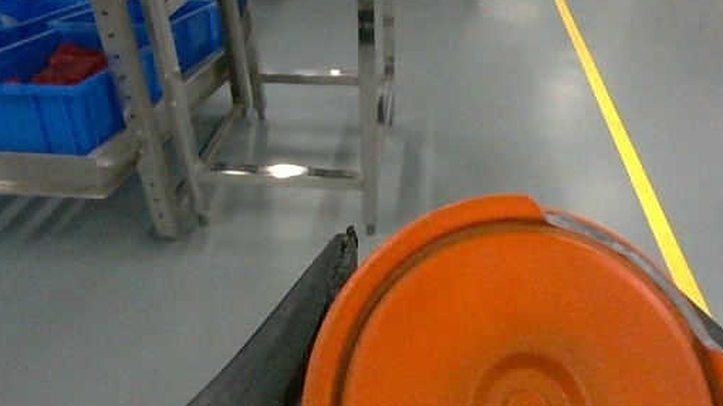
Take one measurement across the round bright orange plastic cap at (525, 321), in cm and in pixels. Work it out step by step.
True size: about 4.5 cm
Endpoints: (324, 321), (702, 321)
Apparent size = 702 - 324 = 378 px
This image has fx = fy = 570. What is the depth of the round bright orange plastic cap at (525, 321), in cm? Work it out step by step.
Distance from the camera = focal length * true size / apparent size = 570 * 4.5 / 378 = 6.8 cm
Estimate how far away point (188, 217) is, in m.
1.60
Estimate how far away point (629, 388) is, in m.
0.07
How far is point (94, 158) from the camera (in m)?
1.22
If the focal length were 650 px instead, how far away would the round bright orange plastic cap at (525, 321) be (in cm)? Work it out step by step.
Distance from the camera = focal length * true size / apparent size = 650 * 4.5 / 378 = 7.7 cm
